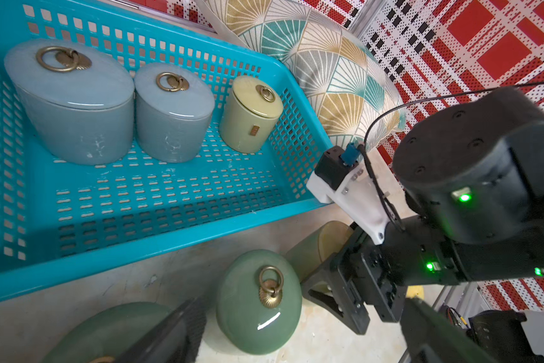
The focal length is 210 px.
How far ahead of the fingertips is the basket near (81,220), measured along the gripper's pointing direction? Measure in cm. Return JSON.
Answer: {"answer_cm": 11.4}
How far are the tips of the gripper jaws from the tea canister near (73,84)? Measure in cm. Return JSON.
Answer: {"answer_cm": 24.8}
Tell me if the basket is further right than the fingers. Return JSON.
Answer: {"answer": false}
